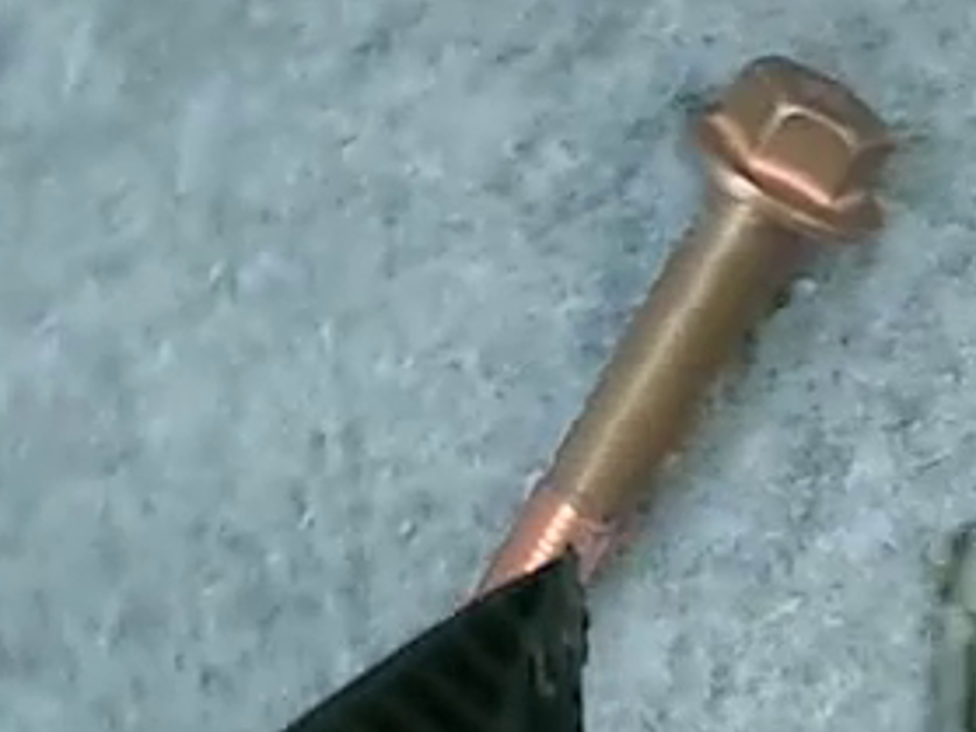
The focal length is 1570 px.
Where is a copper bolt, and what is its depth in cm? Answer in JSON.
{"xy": [701, 309], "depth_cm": 15.8}
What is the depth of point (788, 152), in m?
0.150
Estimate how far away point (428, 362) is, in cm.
16.3
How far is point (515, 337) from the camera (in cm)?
16.3
